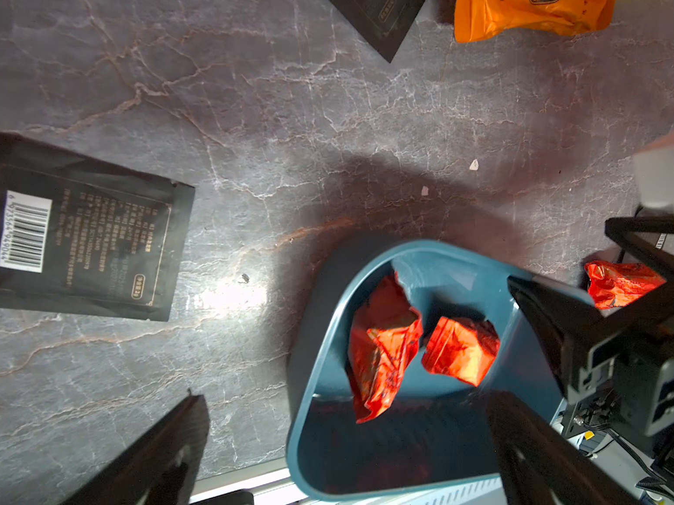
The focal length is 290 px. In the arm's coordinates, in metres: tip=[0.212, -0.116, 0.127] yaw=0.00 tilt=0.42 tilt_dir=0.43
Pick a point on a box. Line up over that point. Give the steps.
Box: at (309, 366)
Spot straight below the gripper: (283, 271)
Offset right in the picture: about 0.001 m
Offset up in the picture: about -0.029 m
Picture right, in the arm's axes = (cos(yaw), sin(yaw)) = (cos(0.00), sin(0.00)) = (1.000, 0.000)
Picture up, in the arm's axes = (-sin(yaw), cos(yaw)) = (0.000, 1.000)
Move = offset right * picture right + offset up * picture up = 0.001 * (1.000, 0.000) + (-0.029) * (0.000, 1.000) = (0.001, -0.029) m
New position = tip + move = (0.212, -0.116) + (0.001, -0.029) = (0.213, -0.145) m
Distance to move = sqrt(0.001^2 + (-0.029)^2) = 0.029 m
Lined up already (within 0.02 m)? 0.029 >= 0.02, so no
